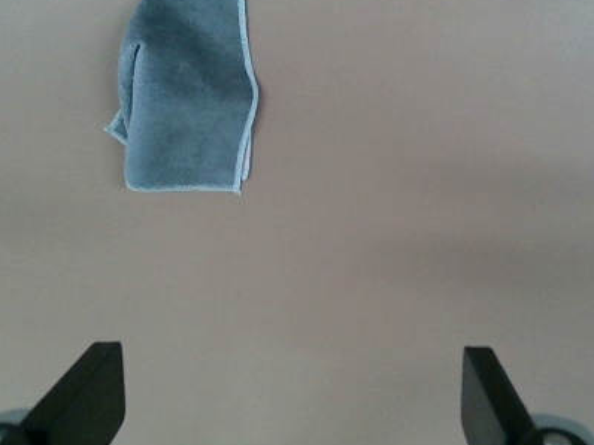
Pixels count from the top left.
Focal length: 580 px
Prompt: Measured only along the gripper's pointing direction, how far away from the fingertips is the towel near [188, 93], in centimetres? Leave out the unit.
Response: 38.3

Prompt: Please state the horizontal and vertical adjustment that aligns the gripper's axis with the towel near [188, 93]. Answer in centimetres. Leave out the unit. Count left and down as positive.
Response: +12.3, -6.6

